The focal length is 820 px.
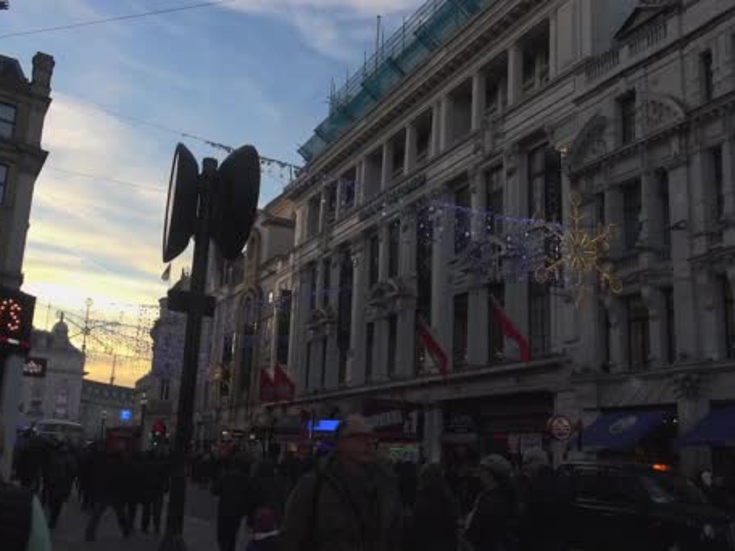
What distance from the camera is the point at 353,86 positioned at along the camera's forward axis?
4766 centimetres

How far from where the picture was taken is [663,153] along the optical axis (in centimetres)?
2312

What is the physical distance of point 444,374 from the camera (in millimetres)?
29898

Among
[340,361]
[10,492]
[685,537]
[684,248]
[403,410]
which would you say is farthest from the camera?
[340,361]

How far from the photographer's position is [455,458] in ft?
103

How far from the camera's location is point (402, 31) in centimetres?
4225

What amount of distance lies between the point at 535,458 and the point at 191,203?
190 inches

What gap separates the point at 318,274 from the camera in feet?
154

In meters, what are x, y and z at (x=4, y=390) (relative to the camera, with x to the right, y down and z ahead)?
(-5.30, 1.68, 11.80)

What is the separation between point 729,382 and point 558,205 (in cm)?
915

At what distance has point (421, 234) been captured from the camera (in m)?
36.6

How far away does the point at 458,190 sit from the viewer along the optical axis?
34657mm

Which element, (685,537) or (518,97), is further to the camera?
(518,97)

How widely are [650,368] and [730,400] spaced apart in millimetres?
2640

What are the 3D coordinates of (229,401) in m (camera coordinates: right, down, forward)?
(-9.61, 8.82, 56.98)

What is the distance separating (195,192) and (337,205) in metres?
38.5

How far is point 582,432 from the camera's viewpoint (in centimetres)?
2381

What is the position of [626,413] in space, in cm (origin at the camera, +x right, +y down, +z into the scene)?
(721, 384, 2318)

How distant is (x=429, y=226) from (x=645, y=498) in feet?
80.1

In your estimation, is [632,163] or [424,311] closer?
[632,163]

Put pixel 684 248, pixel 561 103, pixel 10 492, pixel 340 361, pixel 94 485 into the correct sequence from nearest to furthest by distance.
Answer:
pixel 10 492, pixel 94 485, pixel 684 248, pixel 561 103, pixel 340 361

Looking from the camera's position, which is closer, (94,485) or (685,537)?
(685,537)

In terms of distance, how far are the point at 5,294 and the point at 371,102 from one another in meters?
35.0
